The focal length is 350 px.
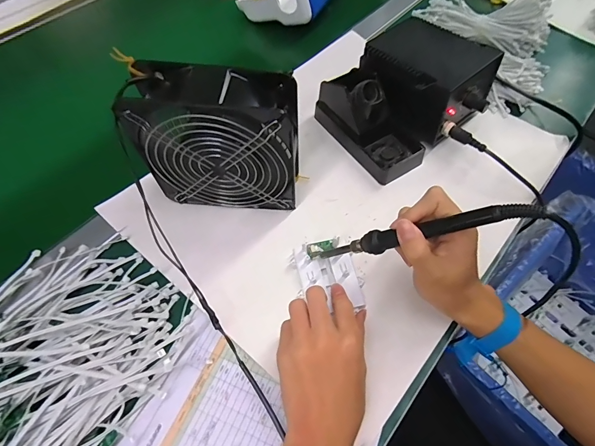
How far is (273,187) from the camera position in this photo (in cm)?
37.4

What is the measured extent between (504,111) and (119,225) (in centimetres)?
53.0

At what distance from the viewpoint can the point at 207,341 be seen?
33.7 cm

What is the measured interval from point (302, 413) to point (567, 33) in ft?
2.39

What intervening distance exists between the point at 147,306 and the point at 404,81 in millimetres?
389

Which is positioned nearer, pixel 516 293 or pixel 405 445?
pixel 405 445

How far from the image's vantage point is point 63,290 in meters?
0.35

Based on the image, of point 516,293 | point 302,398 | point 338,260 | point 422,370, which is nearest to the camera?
point 302,398

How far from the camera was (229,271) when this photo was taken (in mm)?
362

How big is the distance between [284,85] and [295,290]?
0.20 metres

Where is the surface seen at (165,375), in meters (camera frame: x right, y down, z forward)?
(-0.120, 0.140, 0.316)

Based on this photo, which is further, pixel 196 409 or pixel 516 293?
pixel 516 293

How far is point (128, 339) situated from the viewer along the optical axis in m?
0.33

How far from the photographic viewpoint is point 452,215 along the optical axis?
273 mm

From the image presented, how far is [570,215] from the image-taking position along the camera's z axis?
0.59 meters

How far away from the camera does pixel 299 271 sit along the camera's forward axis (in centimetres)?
36.4

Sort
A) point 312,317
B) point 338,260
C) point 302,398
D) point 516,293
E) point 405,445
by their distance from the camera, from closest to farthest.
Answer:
point 302,398, point 312,317, point 338,260, point 405,445, point 516,293

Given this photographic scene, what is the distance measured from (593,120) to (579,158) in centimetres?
50.1

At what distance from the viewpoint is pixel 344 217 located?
412 mm

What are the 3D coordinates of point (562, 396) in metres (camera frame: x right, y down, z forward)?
(0.260, 0.170, 0.313)

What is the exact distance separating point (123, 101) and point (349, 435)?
12.71 inches

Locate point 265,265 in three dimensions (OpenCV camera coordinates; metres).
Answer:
(-0.033, 0.046, 0.370)
